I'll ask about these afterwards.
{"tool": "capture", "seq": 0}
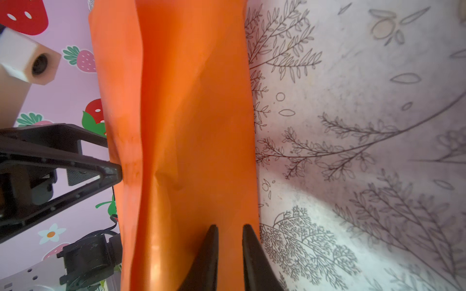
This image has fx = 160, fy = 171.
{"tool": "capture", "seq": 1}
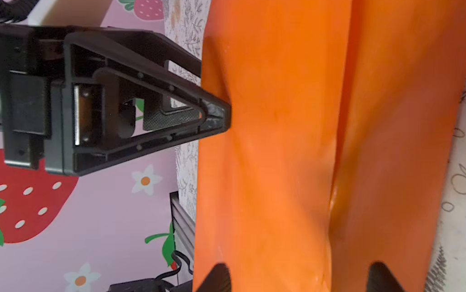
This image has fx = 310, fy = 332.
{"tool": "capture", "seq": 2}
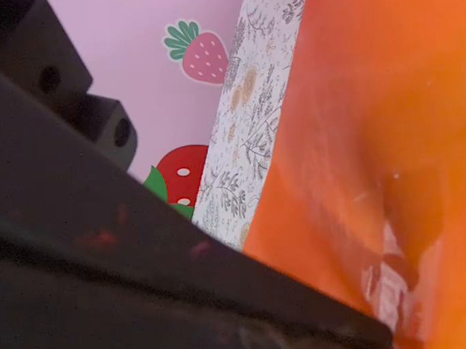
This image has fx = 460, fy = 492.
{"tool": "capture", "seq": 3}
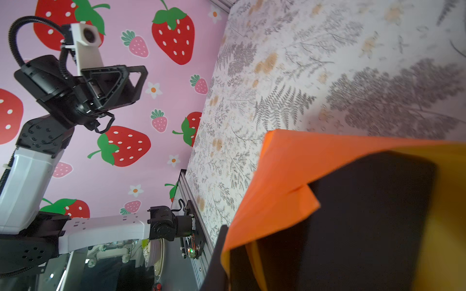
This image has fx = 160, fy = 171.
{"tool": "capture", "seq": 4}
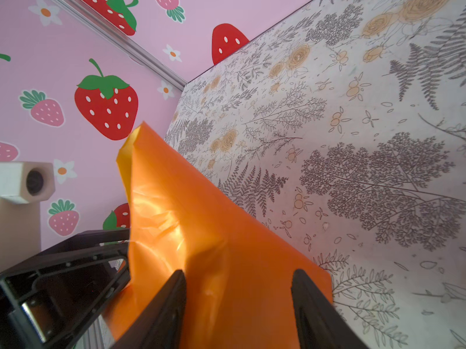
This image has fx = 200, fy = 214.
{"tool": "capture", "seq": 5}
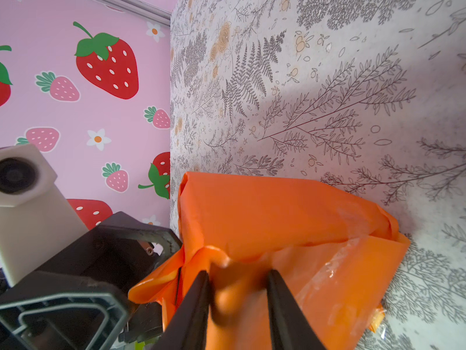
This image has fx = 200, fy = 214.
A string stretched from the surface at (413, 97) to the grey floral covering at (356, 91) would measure 4 cm.
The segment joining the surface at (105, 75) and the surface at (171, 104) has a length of 22 cm.
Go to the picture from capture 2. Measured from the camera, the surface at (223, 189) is 50 cm away.
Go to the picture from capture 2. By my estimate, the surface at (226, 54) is 67 cm from the camera.
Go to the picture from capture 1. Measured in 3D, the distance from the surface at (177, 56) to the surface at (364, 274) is 17 cm.
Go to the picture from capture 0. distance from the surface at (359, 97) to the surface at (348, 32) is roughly 3 cm
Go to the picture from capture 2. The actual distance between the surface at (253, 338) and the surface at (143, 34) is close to 61 cm.
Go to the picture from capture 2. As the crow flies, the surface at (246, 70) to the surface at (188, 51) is 17 cm.
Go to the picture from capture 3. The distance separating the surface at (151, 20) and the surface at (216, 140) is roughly 50 cm.
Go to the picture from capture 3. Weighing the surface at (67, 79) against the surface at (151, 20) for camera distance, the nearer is the surface at (67, 79).
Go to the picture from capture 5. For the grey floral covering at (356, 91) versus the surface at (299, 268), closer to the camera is the surface at (299, 268).
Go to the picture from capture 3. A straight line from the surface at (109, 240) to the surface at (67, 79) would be 37 cm long.
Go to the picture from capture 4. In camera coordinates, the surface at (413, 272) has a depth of 14 cm.
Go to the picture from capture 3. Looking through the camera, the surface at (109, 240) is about 42 cm away.
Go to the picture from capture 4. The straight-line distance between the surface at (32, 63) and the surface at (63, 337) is 68 cm.
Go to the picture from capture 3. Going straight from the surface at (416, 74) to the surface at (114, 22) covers 80 cm.
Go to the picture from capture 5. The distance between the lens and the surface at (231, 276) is 8 cm.
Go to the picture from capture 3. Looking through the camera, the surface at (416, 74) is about 17 cm away.
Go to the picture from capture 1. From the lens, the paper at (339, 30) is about 9 cm away.
